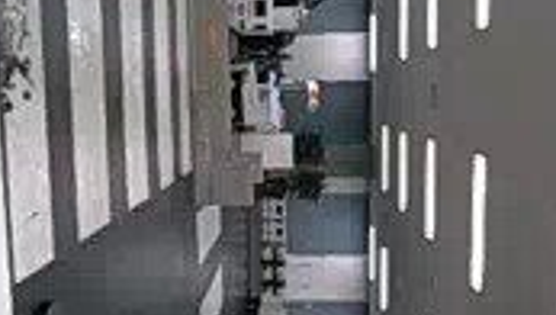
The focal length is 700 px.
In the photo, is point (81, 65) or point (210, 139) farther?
point (210, 139)

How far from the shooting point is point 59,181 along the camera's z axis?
115.29 inches

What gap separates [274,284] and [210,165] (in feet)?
18.608

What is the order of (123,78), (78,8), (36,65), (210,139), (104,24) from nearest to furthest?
(36,65) < (78,8) < (104,24) < (123,78) < (210,139)

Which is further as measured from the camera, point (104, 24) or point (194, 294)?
point (194, 294)

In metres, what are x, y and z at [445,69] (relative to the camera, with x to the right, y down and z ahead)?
(1.863, -0.987, 8.083)

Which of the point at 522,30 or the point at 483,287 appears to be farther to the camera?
the point at 483,287

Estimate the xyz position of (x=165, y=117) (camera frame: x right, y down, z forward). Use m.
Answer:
(-0.867, -0.302, 5.308)

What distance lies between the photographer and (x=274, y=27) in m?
9.396

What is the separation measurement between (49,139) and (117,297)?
1300 millimetres

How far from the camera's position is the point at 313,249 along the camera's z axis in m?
11.804

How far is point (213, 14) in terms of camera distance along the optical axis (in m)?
7.405

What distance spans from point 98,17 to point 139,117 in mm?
990

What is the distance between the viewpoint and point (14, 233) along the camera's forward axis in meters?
2.449

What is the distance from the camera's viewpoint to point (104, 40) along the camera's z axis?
12.012 feet

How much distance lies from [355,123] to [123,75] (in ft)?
26.358

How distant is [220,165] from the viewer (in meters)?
6.936

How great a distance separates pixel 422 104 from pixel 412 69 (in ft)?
2.860

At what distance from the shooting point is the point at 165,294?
5.209 metres

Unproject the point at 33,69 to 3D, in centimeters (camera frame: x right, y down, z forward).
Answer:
(-94.6, -34.0, 265.7)

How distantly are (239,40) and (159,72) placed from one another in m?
5.052

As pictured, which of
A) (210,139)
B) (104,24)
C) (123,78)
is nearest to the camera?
(104,24)

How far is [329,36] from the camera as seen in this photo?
38.822ft
